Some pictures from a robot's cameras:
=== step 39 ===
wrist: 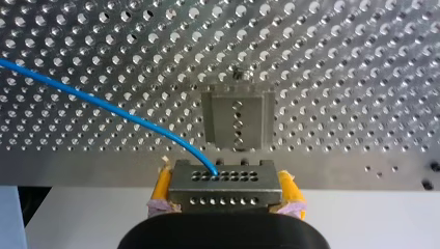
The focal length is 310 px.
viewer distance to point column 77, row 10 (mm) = 275
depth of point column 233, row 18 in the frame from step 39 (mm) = 268
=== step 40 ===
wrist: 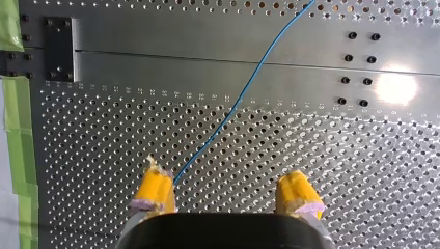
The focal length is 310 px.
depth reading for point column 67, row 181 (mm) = 553
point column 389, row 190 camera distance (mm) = 470
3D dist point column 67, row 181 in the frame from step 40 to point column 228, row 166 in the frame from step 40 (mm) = 289
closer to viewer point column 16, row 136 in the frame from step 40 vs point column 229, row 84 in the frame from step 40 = point column 229, row 84 in the frame from step 40
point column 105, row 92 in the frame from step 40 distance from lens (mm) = 505
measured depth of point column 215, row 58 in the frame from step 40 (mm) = 466
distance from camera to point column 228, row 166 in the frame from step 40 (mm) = 501
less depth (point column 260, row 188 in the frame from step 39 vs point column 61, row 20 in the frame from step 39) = point column 260, row 188 in the frame from step 39
